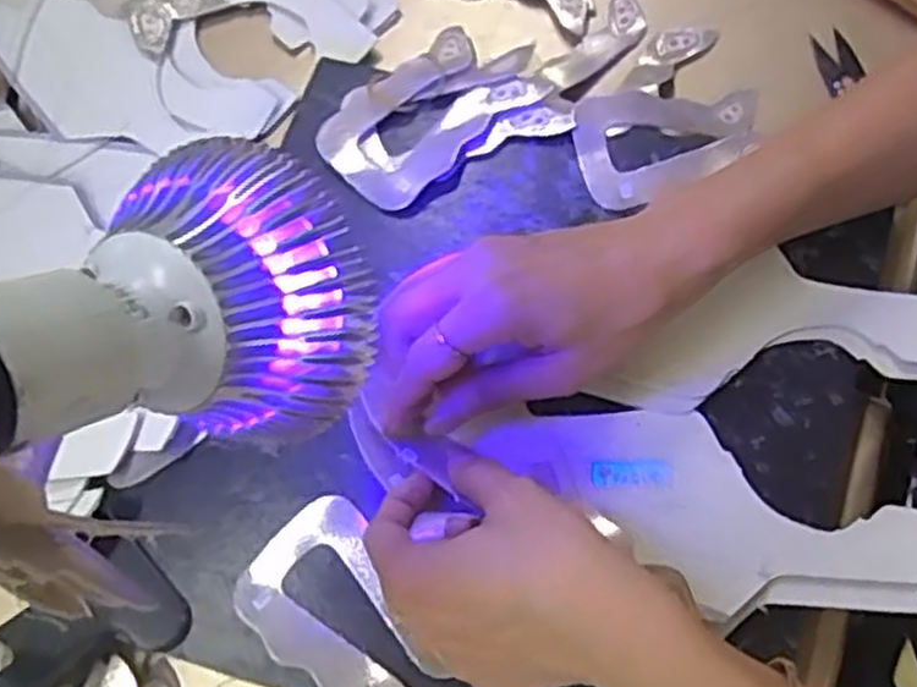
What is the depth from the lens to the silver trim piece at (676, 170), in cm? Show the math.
Opposite edges: (573, 142), (754, 142)
Actual size across the view ≈ 9.3 cm
Size in the image = 754 − 573 = 181 px
Focal length ≈ 890 px
Depth = focal length × actual size ÷ size in the image = 890 × 9.3 ÷ 181 = 45.7 cm
